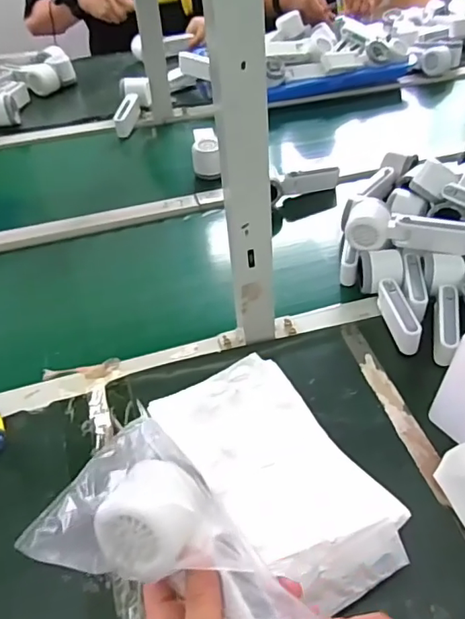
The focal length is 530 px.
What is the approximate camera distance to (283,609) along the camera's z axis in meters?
0.31

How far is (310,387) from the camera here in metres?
0.60

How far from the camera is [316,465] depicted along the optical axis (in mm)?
495

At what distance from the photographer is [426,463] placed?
0.53 m

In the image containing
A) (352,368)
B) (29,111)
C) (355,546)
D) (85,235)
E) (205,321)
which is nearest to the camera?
(355,546)

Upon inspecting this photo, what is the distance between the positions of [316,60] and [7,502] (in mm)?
1045

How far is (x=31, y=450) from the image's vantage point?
1.927 feet

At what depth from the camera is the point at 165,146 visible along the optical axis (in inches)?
48.39

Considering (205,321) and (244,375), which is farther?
(205,321)

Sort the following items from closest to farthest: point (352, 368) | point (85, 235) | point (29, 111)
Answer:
point (352, 368)
point (85, 235)
point (29, 111)

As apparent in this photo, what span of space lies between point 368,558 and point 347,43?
1150mm

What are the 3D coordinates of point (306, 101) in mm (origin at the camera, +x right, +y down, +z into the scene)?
(171, -470, 1219)

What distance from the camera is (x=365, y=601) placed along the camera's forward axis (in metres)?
0.43

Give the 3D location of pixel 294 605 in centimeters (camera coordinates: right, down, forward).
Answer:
(3.8, 18.2, 30.9)

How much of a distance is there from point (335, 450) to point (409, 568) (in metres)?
0.12

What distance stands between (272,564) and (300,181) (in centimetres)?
64.9

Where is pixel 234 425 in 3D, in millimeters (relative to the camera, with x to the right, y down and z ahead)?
(3, 114, 510)

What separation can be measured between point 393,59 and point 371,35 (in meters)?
0.09

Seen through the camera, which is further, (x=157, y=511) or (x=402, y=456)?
(x=402, y=456)

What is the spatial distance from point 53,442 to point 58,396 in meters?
0.06

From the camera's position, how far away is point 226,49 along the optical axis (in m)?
0.43

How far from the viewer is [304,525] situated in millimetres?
447

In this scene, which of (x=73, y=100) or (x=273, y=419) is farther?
(x=73, y=100)
